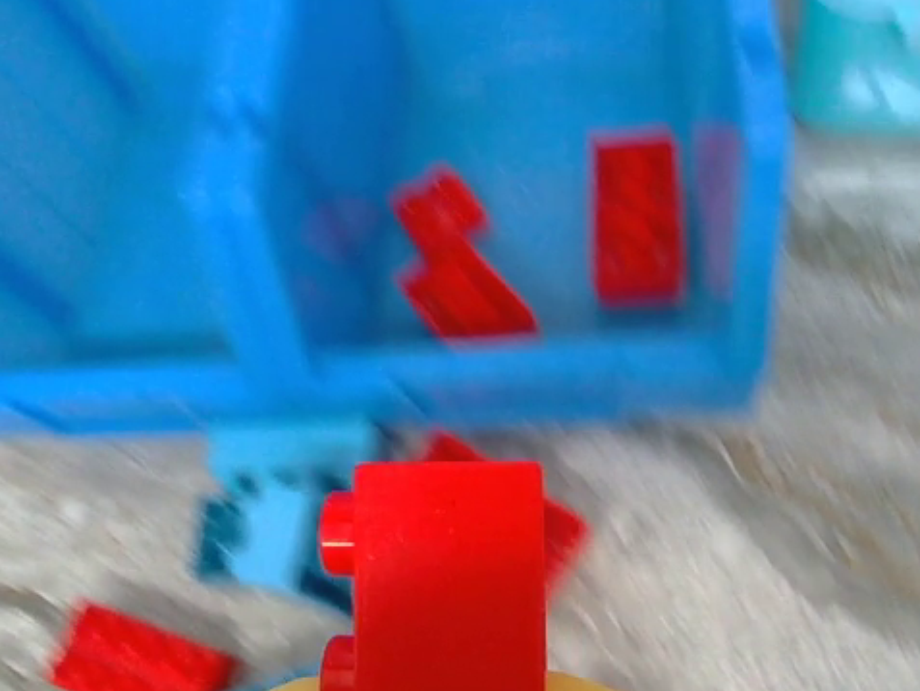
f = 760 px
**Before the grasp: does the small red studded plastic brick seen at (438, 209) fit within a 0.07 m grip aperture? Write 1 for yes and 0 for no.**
1

